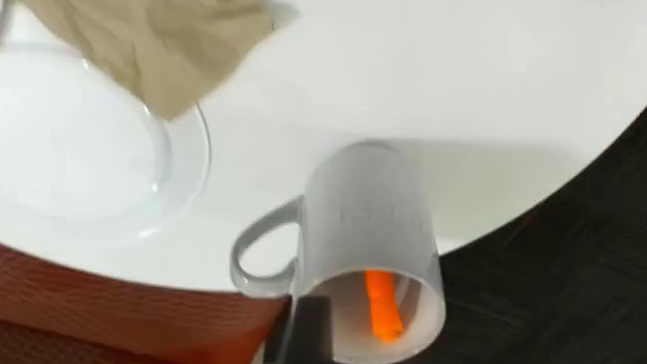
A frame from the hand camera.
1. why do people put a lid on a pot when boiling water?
It traps heat so the water boils faster.
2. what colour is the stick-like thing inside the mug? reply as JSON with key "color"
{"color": "orange"}
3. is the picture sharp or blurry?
Somewhat blurry
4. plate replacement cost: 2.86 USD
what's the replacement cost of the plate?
2.86 USD
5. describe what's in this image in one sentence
A mug with a bright stick-shaped object inside it is at the edge of a white table, near a plate and a crumpled brown napkin.
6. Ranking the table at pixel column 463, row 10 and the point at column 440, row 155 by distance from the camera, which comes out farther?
point at column 440, row 155
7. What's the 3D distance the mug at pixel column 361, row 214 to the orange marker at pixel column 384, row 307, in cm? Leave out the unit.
6.5
